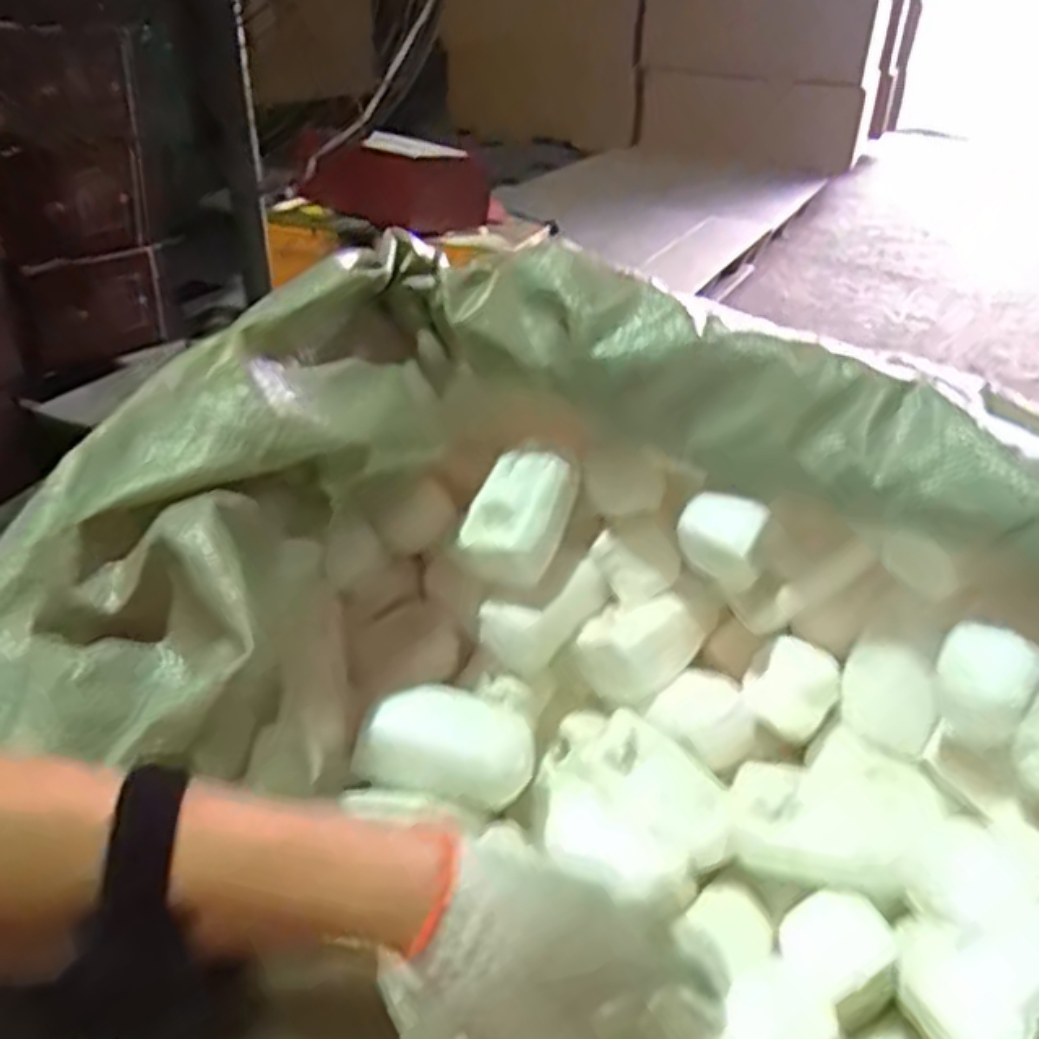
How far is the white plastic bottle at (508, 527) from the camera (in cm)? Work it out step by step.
Edges: (549, 450), (488, 583)
Actual span ≈ 10.1 cm
Apparent span = √((549 - 488)² + (583 - 450)²) = 146 px
Focal length ≈ 950 px
Distance from the camera = focal length · actual span / apparent span = 950 · 10.1 / 146 = 65.7 cm
